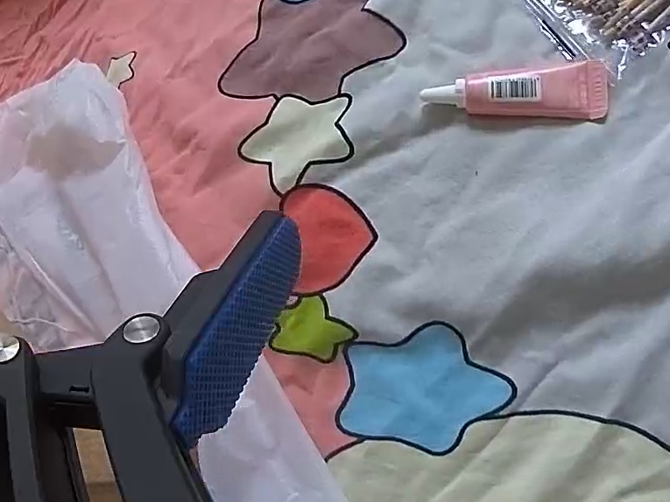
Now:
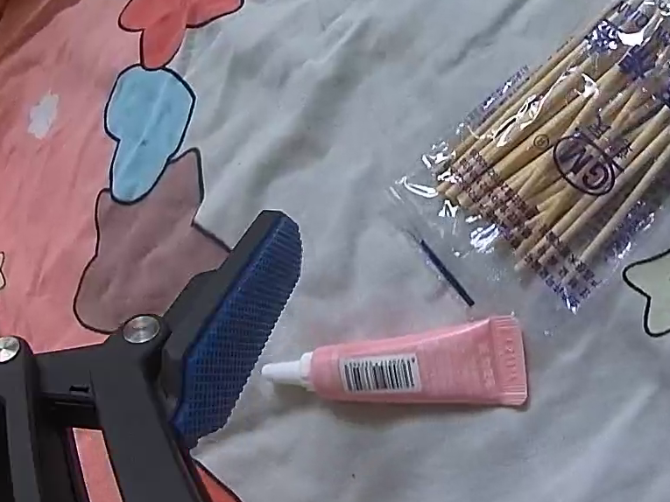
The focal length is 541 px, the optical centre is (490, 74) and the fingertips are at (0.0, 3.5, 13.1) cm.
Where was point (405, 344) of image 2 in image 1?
[531, 71]
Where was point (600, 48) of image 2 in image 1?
out of view
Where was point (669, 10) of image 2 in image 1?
out of view
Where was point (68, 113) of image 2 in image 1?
out of view
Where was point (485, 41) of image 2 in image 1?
out of view
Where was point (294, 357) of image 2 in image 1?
[449, 84]
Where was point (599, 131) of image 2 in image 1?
out of view
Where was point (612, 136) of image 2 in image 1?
out of view
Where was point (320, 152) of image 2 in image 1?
out of view
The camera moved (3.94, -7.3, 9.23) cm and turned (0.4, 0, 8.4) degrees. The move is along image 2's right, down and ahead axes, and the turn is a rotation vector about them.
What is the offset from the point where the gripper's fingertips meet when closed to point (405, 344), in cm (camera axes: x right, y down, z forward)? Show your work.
Same point in image 1: (531, 71)
Lens distortion: too large to triangulate
Estimated depth ≈ 12.8 cm
Right of the camera ≈ -2.2 cm
Down from the camera ≈ 7.1 cm
From the fingertips = (right, down, depth) - fingertips = (-2.2, 7.1, 12.8) - (0.0, 3.5, 13.1) = (-2.2, 3.6, -0.3) cm
Would the fingertips close on that exact spot? no
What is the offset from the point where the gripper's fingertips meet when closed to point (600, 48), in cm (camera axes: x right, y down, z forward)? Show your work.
Same point in image 1: out of view, so can't triangulate
Estimated depth ≈ 15.0 cm
Right of the camera = (x - centre x) · depth / focal length = (600 - 490) · 15.0 / 541 = 3.0 cm
Down from the camera = (y - centre y) · depth / focal length = (48 - 74) · 15.0 / 541 = -0.7 cm
From the fingertips = (right, down, depth) - fingertips = (3.0, -0.7, 15.0) - (0.0, 3.5, 13.1) = (3.0, -4.2, 1.9) cm
Would the fingertips close on that exact spot? no
